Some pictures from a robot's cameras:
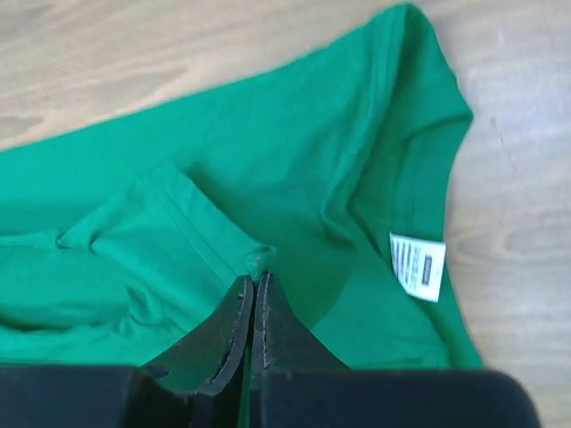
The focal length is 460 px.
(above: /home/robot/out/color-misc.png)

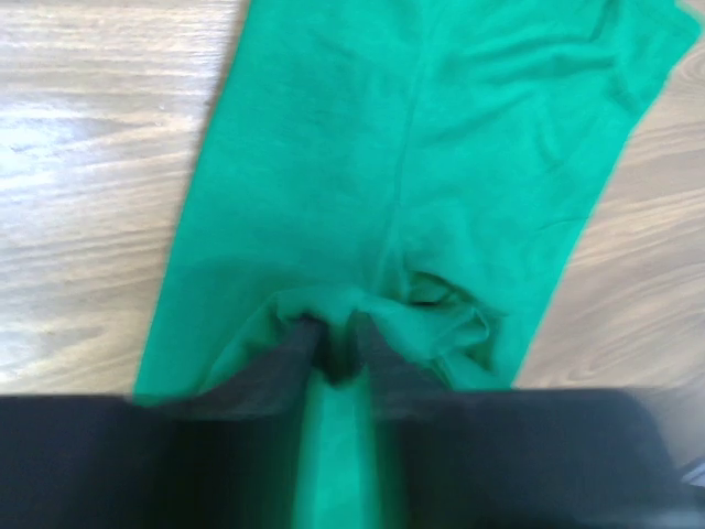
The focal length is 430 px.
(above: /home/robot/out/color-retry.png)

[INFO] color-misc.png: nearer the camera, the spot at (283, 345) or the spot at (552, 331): spot at (283, 345)
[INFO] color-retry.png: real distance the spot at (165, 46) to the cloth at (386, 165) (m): 0.11
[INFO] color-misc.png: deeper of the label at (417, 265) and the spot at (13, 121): spot at (13, 121)
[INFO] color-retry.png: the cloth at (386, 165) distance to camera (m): 0.21
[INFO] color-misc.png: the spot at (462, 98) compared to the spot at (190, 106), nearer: spot at (462, 98)
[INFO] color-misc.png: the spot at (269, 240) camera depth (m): 0.28
